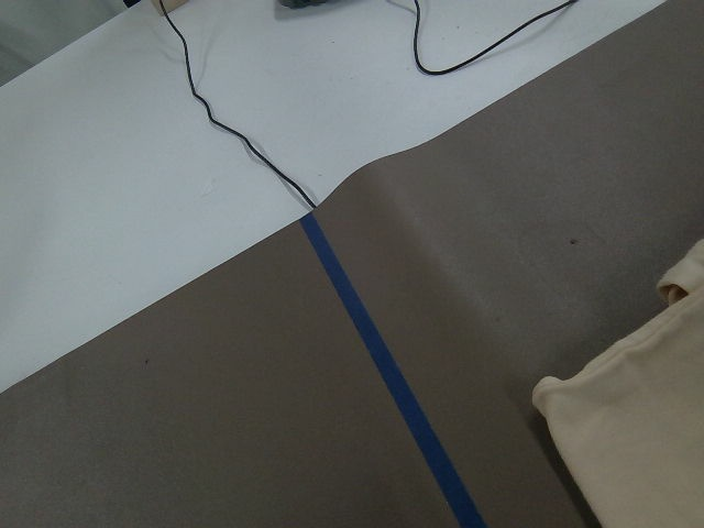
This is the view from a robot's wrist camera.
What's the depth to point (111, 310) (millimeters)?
502 mm
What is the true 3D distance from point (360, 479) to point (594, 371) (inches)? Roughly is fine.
5 in
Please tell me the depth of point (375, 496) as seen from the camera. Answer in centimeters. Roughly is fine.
24 cm
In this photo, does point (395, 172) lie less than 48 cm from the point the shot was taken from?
yes
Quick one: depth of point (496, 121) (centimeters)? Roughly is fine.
33 cm
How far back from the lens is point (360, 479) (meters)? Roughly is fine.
0.25 m
